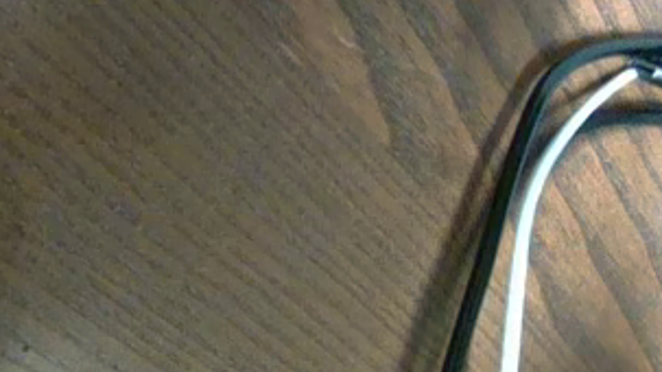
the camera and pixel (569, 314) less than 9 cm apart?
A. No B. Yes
A
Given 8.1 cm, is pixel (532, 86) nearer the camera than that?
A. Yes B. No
B
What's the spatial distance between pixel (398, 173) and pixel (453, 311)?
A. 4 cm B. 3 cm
A
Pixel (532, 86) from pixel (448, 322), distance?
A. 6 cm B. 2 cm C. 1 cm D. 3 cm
A
